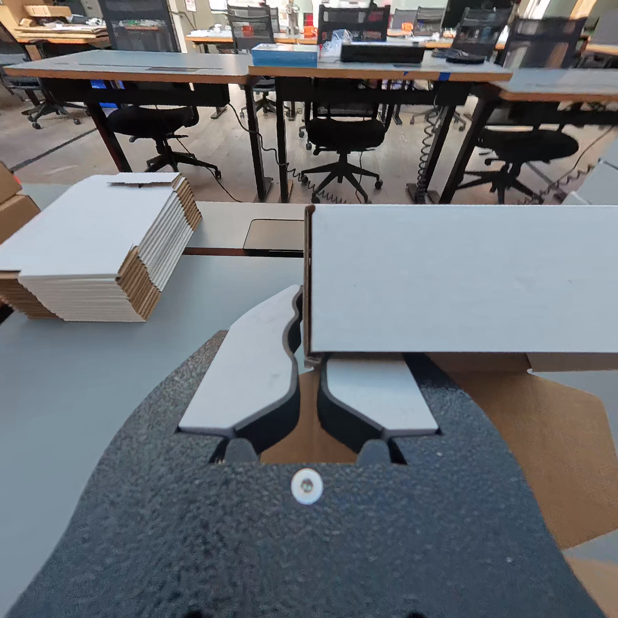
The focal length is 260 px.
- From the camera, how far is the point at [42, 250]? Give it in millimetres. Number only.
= 293
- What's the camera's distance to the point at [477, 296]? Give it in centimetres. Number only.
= 7.6
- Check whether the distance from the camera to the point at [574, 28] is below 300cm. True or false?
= True.
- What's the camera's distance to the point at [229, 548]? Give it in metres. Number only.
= 0.041
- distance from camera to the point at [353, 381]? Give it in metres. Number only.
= 0.075
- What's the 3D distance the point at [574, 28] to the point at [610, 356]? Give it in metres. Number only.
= 2.688
